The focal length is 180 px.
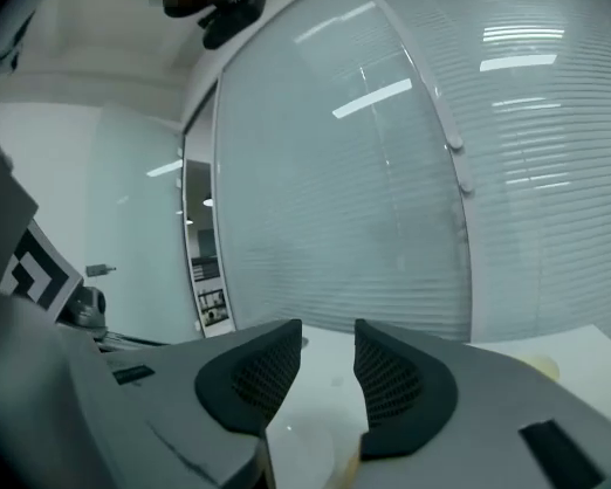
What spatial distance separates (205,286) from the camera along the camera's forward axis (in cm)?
202.5

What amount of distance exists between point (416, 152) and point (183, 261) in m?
1.962

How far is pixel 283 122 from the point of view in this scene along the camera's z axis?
591mm

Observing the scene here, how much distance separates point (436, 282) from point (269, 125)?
79.6 centimetres

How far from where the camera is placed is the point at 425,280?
0.356 meters

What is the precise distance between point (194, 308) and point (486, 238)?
212.1cm

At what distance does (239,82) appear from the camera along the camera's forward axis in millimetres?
798

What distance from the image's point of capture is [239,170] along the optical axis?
806 millimetres

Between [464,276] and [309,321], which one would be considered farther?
[309,321]

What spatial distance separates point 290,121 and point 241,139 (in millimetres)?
343

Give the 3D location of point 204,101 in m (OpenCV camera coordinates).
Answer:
(-0.962, -1.257, 1.229)

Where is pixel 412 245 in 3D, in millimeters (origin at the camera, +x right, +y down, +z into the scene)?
(250, 4, 369)

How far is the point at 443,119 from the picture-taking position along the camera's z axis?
27.4 cm

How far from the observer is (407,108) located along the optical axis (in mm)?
323

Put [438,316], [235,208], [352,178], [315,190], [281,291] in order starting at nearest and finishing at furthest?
[438,316]
[352,178]
[315,190]
[281,291]
[235,208]

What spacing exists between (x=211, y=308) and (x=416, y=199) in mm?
2390

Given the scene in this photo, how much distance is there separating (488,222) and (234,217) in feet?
3.142

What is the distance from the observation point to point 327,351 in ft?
1.215

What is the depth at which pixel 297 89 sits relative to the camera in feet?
1.745

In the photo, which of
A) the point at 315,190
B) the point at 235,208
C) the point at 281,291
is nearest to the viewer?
the point at 315,190

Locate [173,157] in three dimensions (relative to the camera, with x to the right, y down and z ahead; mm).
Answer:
(-1392, -864, 1528)

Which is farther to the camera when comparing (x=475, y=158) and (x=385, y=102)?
(x=385, y=102)

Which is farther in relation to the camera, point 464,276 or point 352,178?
point 352,178
